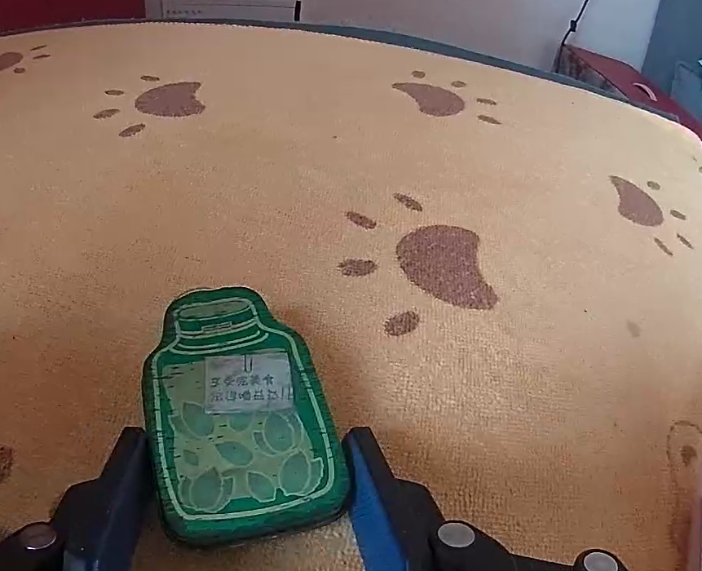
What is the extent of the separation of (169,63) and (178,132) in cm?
9.2

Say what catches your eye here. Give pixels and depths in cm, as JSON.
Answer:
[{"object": "green jar-shaped tin", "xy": [240, 436], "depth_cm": 10.9}, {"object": "orange paw-print tablecloth", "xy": [329, 157], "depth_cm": 21.8}]

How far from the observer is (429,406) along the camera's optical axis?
5.59 inches

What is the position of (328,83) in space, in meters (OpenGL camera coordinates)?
(-0.009, 0.115, -0.272)

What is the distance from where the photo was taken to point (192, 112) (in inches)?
9.20

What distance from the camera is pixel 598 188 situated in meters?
0.245

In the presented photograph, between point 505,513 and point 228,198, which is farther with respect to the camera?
point 228,198

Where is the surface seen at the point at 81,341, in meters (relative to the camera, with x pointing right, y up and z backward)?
(-0.081, -0.017, -0.137)

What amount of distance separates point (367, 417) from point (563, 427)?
6.4 centimetres

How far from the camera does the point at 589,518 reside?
124mm

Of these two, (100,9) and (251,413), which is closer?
(251,413)

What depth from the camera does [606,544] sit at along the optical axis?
119 mm

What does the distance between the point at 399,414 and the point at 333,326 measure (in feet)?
0.115

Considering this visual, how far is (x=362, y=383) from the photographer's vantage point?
0.471ft

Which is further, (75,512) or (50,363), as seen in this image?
(50,363)

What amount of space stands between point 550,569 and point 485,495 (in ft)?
0.162

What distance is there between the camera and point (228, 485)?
0.333ft

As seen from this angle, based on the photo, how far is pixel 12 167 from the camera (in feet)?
0.627
